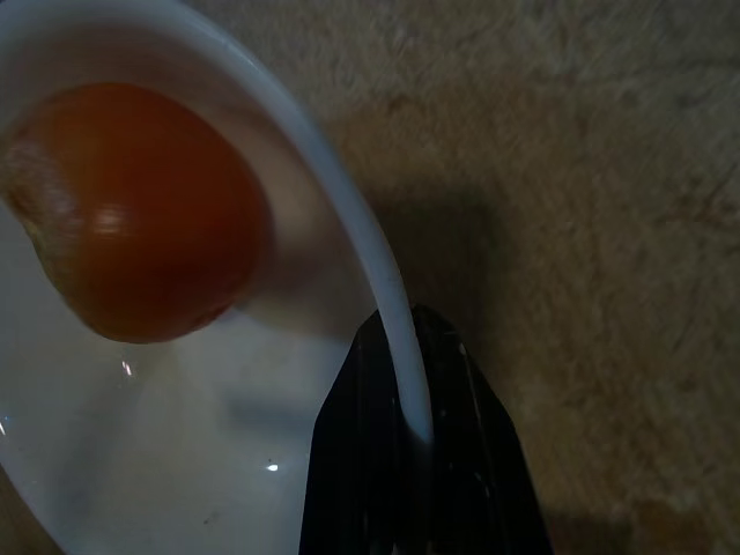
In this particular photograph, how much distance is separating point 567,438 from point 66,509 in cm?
17.0

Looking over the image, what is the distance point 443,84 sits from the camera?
0.175 meters

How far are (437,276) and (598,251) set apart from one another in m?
0.057

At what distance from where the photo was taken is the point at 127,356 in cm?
16.2

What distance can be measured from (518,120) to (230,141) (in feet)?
0.347

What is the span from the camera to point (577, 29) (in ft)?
0.504

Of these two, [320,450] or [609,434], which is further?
[609,434]

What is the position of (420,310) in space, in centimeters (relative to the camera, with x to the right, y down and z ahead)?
(0.8, 0.6, 8.5)

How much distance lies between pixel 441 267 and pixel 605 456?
0.288 feet

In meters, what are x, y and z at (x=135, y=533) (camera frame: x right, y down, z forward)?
(-0.075, 0.081, 0.148)

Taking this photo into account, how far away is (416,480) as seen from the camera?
0.070 metres

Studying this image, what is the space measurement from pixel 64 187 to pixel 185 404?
9.4 cm

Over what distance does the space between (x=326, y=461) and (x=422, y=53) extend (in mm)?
159

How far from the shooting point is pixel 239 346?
5.71 inches

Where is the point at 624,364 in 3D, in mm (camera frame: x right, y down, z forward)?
(84, 30, 158)

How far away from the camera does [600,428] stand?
163 millimetres

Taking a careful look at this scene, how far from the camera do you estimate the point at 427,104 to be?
179 mm

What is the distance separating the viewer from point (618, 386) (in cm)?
15.9

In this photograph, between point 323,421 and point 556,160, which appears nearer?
point 323,421

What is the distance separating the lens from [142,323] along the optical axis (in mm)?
99

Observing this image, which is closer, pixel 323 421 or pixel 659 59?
pixel 323 421
